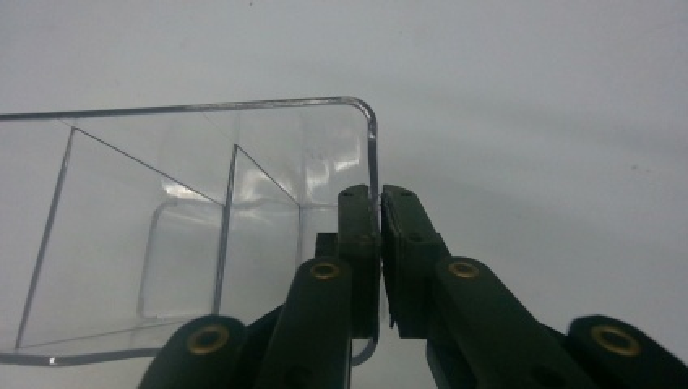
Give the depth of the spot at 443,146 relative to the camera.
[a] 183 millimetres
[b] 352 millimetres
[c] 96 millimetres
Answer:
a
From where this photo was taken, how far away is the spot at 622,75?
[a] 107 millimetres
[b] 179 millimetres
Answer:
b
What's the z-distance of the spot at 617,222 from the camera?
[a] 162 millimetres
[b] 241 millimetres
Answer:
a
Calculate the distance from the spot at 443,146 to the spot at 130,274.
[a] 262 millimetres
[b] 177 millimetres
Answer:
b
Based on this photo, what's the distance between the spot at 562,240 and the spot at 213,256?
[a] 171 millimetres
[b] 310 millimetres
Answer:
a
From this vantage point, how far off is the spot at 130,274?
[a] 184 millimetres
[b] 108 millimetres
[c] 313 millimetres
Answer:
a
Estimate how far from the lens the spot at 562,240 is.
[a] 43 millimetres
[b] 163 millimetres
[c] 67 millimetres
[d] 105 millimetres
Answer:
b
